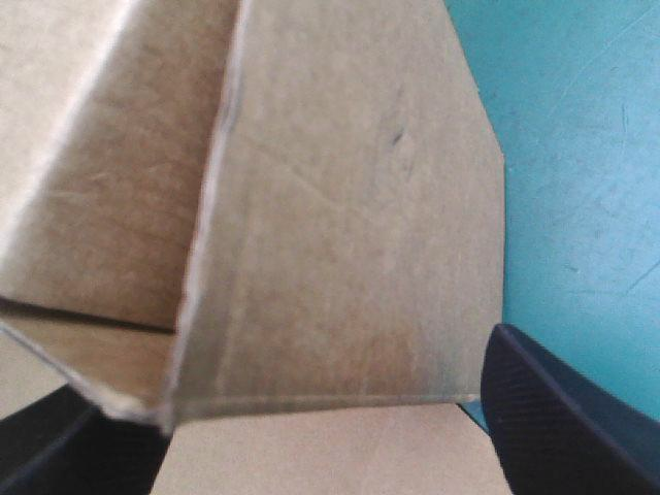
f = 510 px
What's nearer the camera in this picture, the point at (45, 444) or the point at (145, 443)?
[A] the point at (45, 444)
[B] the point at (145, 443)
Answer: [A]
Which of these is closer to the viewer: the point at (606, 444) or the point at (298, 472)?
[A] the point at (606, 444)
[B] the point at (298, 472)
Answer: [A]
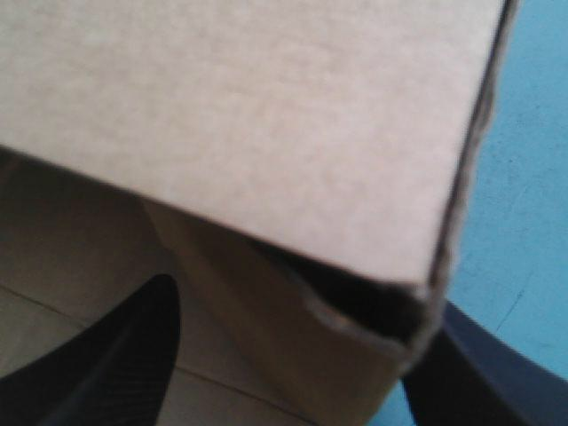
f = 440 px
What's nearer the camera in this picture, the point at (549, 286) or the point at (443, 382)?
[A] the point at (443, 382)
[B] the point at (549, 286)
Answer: [A]
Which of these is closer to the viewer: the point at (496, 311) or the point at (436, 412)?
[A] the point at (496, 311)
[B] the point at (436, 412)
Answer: [B]
